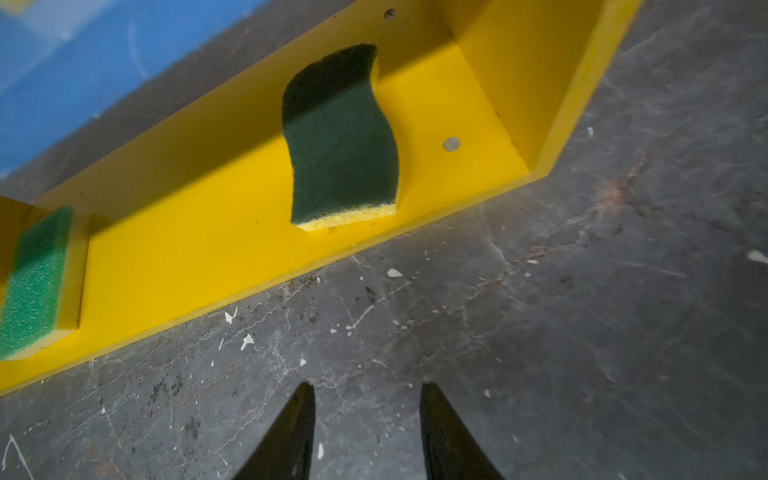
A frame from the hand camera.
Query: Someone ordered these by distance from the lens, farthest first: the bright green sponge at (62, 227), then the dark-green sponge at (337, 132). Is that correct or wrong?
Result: Correct
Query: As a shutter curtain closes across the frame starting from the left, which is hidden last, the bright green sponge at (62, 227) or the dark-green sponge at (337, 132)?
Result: The dark-green sponge
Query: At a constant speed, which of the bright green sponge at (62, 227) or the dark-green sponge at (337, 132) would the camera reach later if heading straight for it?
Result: The bright green sponge
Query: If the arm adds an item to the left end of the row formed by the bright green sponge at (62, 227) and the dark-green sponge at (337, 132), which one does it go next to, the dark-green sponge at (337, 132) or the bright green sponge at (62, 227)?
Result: The bright green sponge
